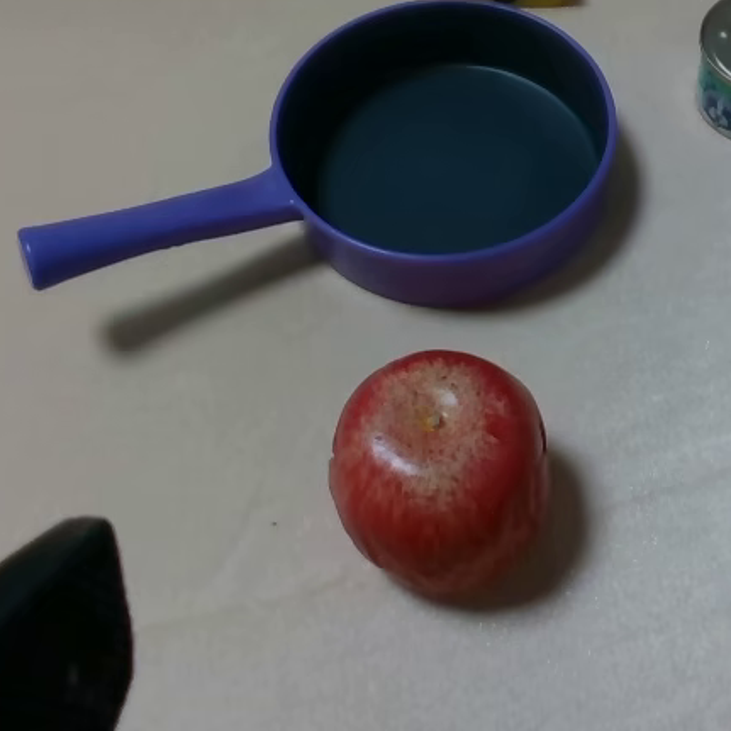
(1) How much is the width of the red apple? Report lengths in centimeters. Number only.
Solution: 7
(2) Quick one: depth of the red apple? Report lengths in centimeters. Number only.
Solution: 32
